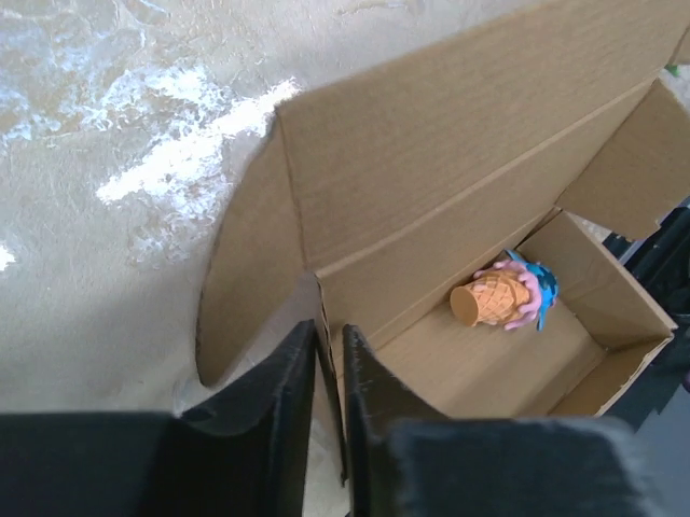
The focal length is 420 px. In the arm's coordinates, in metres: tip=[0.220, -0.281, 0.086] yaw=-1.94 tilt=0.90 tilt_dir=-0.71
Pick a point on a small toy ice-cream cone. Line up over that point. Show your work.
Small toy ice-cream cone: pixel (498, 297)
Spot straight below the gripper: (275, 306)
Gap right in the image ≈ 0.114 m
Gap up in the image ≈ 0.004 m
Image right, in the arm's axes = (cos(yaw), sin(yaw)) = (cos(-1.94), sin(-1.94)) = (-0.361, -0.933)
Image up, in the arm's axes = (-sin(yaw), cos(yaw)) = (0.933, -0.361)
Move = gap right × image right + gap up × image up = 0.114 × (-0.361, -0.933) + 0.004 × (0.933, -0.361) = (-0.037, -0.108) m
New position = tip + move = (0.220, -0.281) + (-0.037, -0.108) = (0.183, -0.389) m
Length of the move = √((-0.037)² + (-0.108)²) = 0.114 m
Lined up already (within 0.02 m)? 0.114 ≥ 0.02, so no
